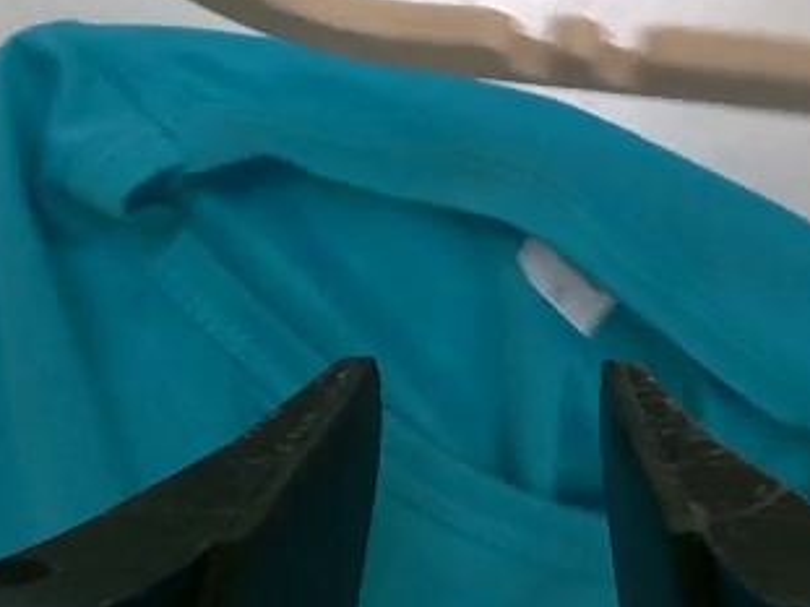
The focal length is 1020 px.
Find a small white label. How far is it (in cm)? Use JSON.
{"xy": [563, 287], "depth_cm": 21.1}
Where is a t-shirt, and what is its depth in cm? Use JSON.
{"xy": [141, 227], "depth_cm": 21.8}
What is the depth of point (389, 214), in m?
0.21
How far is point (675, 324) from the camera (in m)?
0.21
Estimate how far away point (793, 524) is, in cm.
8.4
